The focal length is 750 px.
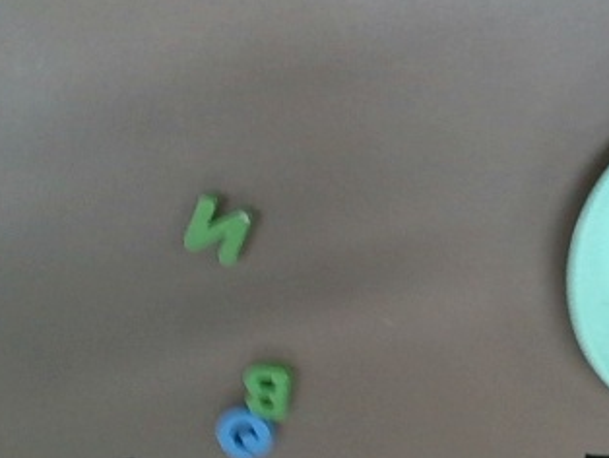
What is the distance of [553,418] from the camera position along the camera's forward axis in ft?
1.416

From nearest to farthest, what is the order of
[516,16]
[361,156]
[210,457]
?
[516,16] < [361,156] < [210,457]

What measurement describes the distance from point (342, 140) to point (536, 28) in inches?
4.58

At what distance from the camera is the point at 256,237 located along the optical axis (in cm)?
42.3

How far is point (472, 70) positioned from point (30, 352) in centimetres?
30.0

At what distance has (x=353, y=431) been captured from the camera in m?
0.452

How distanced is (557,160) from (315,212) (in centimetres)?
13.4

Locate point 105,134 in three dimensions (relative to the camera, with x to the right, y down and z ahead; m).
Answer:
(-0.104, -0.051, 0.416)

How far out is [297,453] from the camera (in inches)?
18.16

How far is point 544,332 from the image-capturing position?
416mm

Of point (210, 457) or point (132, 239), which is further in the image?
point (210, 457)

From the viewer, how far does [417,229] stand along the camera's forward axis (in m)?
0.408

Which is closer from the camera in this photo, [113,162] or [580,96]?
[580,96]

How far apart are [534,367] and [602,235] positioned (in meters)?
0.089

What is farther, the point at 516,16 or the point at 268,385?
the point at 268,385

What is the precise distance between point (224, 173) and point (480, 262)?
148 mm

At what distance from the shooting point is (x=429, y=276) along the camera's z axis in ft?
1.362

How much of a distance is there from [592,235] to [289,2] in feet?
0.652

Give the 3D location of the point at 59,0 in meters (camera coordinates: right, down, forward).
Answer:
(-0.124, -0.117, 0.398)

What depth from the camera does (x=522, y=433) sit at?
0.438 meters

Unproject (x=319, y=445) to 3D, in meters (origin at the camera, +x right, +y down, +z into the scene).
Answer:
(0.010, 0.129, 0.458)

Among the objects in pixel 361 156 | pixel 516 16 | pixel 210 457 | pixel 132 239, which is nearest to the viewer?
pixel 516 16

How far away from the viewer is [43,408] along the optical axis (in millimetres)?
474
